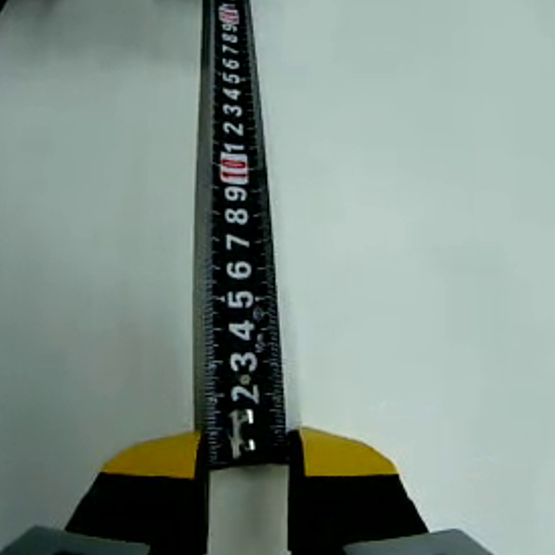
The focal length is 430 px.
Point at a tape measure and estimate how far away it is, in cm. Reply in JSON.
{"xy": [242, 389], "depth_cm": 11.2}
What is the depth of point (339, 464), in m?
0.085
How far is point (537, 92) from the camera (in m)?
0.191
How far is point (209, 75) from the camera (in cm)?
18.0
